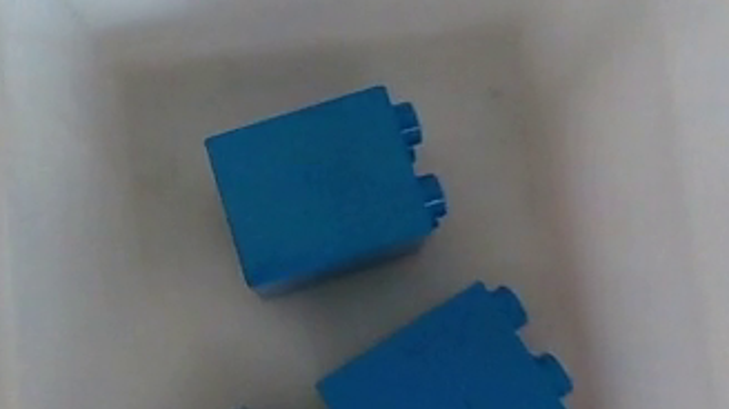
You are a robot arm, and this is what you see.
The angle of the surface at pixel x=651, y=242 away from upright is 1°.
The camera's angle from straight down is 11°.
